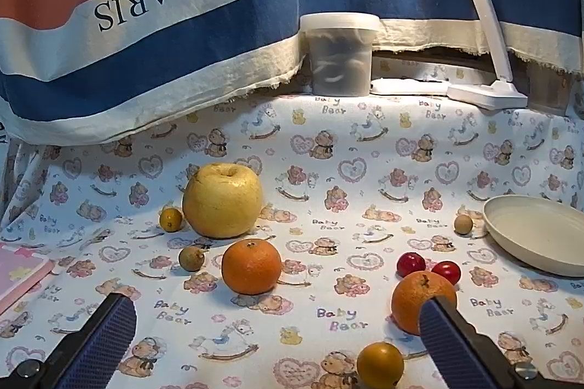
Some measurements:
The width across the large yellow apple works out to 3 inches.
Of the large yellow apple and the orange at pixel (417, 286), nearest the camera position is the orange.
The distance between the lens and the small yellow fruit at pixel (171, 217) is 15 inches.
